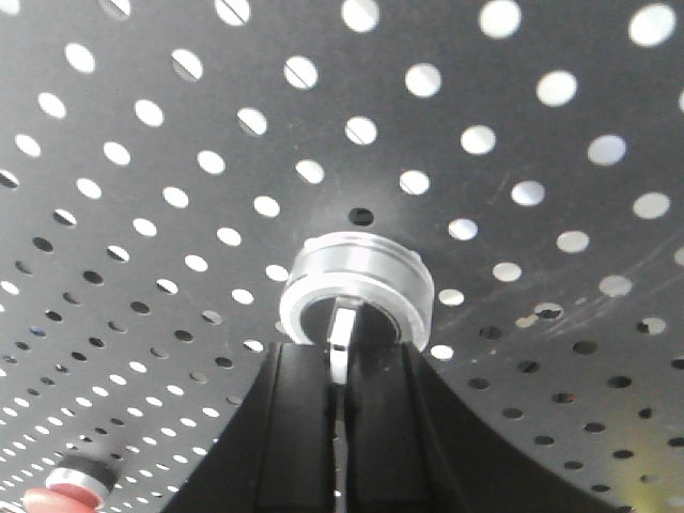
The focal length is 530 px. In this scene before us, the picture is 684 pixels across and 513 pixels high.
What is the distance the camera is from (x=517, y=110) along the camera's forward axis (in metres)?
0.10

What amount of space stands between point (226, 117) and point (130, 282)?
0.07m

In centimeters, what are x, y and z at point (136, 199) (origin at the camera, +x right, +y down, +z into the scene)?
(-5.4, -1.1, 14.1)

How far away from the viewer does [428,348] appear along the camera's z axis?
15.7 centimetres

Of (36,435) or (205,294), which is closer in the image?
(205,294)

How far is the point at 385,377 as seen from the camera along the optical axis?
9.4 cm

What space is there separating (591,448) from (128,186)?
16.0cm

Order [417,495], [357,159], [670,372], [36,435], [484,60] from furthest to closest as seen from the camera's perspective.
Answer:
[36,435] > [670,372] > [357,159] > [484,60] > [417,495]

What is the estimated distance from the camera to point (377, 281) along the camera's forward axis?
122 millimetres

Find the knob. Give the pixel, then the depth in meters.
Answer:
(358, 273), 0.123 meters

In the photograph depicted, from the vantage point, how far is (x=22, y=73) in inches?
4.82

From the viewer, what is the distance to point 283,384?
94 mm

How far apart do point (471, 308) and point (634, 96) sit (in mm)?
66

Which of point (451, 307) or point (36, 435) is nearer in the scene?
point (451, 307)

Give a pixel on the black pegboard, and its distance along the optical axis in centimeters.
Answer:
(513,118), 10.6 centimeters

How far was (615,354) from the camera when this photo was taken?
14.2 centimetres

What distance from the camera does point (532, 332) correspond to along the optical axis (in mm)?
143

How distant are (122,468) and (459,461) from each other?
0.756 ft

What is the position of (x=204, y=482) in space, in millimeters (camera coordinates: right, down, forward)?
(-18, 32, 70)
